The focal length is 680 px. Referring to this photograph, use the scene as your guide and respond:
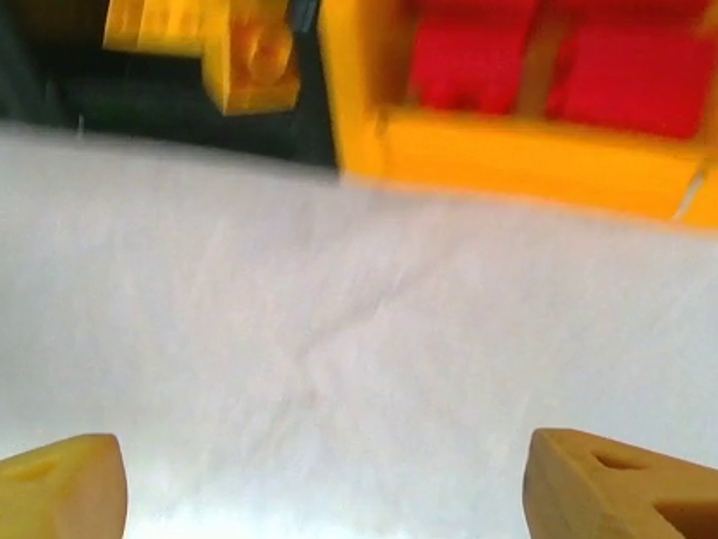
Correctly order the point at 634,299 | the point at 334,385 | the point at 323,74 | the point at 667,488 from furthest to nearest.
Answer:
the point at 334,385 > the point at 634,299 > the point at 323,74 > the point at 667,488

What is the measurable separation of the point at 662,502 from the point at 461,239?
18.1 centimetres

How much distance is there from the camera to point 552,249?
0.800 ft

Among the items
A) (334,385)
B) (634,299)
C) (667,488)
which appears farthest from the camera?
(334,385)

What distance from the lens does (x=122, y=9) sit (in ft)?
0.835

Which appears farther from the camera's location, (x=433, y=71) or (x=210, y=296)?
(x=210, y=296)

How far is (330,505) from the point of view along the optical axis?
0.871 ft

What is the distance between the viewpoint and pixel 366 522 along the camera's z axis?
263mm

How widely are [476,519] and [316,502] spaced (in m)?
0.060

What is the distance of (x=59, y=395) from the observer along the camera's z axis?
29.3 centimetres

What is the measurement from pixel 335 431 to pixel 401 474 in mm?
29

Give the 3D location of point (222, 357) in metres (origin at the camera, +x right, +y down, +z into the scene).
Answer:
(-0.056, 0.036, 0.275)

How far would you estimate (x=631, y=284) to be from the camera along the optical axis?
0.238 m

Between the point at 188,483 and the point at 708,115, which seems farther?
the point at 188,483

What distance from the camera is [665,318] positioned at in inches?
9.30

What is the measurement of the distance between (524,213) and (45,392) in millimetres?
218

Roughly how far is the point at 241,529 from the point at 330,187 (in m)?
0.141

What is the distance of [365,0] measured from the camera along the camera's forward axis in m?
0.182

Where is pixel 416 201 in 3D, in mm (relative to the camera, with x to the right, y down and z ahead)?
(21, -26, 254)

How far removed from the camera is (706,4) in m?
0.204

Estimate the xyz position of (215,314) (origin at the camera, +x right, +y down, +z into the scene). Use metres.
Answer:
(-0.059, 0.018, 0.275)

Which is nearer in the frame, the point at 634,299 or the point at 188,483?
the point at 634,299

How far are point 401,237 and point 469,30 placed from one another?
8.5 cm
